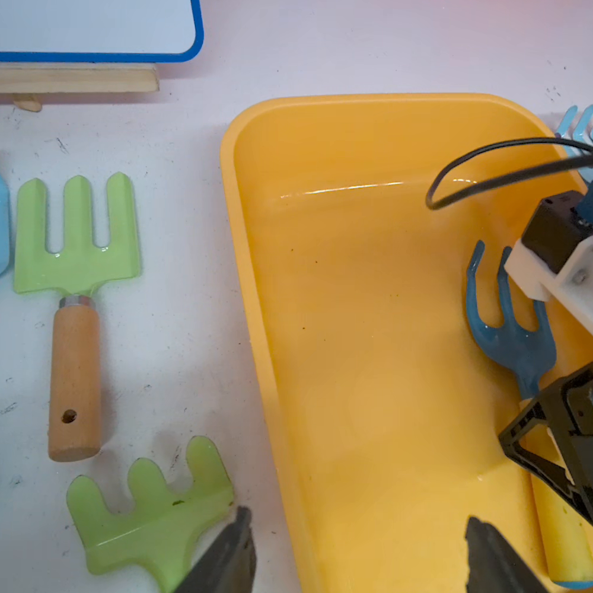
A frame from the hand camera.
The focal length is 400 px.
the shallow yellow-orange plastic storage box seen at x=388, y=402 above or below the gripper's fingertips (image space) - above
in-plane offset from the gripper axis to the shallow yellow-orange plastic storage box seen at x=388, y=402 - right 2.2 centimetres and down 7.5 centimetres
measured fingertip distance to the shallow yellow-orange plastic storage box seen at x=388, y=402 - 16.8 centimetres
